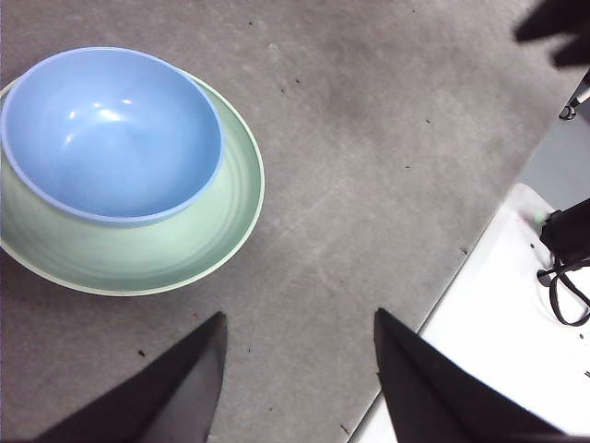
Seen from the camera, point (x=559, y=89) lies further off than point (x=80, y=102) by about 34.1 centimetres.
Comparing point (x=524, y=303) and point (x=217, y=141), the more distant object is point (x=524, y=303).
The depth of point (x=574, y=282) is 47.2 centimetres.
